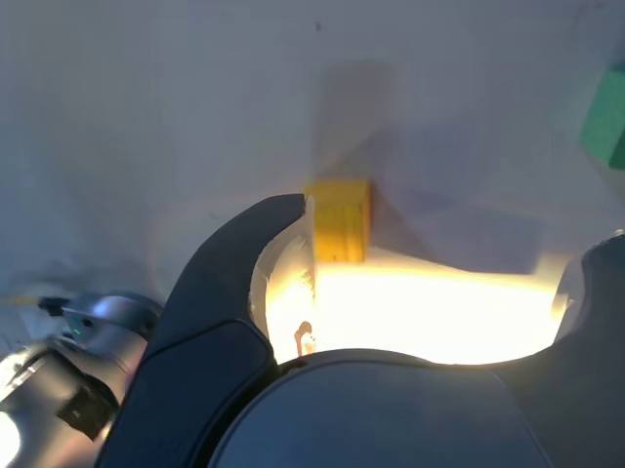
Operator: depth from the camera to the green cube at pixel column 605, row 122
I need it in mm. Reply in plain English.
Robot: From where the picture was taken, the green cube at pixel column 605, row 122 is about 193 millimeters away.
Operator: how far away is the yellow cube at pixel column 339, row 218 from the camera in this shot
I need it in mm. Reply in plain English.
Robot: Looking through the camera, the yellow cube at pixel column 339, row 218 is about 233 millimeters away.
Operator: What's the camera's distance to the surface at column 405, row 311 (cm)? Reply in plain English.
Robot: From the lens, the surface at column 405, row 311 is about 30 centimeters away.
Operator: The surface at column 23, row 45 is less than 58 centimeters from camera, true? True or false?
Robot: true
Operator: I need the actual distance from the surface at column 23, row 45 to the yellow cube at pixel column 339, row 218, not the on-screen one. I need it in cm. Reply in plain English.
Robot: The surface at column 23, row 45 and the yellow cube at pixel column 339, row 218 are 25 centimeters apart.
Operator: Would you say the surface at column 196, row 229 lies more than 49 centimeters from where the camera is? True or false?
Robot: false
